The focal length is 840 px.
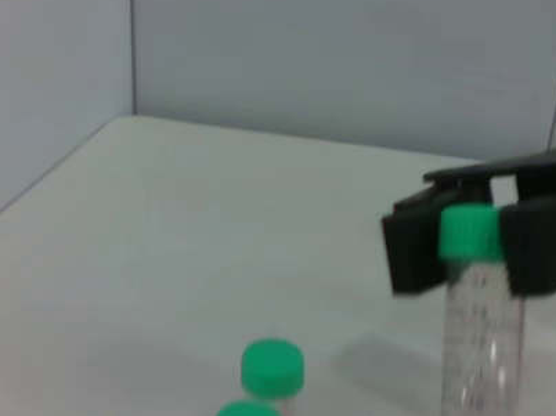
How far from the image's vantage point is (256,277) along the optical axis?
1.770 ft

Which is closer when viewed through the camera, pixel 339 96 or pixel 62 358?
pixel 62 358

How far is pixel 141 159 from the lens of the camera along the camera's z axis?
27.09 inches

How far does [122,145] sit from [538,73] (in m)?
0.356

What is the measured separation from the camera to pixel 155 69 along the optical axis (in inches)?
30.81

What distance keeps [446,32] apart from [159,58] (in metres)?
0.258

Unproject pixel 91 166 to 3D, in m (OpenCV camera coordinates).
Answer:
(-0.148, -0.033, 0.669)

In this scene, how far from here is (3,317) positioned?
1.567 feet

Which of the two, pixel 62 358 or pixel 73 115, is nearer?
pixel 62 358

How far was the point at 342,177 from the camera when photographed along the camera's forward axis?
0.690 m

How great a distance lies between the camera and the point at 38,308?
19.20 inches

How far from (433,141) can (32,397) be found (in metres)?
0.459

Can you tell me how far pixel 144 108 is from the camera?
80.1cm

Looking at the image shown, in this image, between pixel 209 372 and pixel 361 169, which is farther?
pixel 361 169

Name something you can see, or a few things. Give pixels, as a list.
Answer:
- test tube (479,350)

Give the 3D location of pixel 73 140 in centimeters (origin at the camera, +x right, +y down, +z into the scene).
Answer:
(-16.7, -5.6, 68.8)

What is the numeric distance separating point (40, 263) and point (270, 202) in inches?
7.21

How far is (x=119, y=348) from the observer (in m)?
0.461
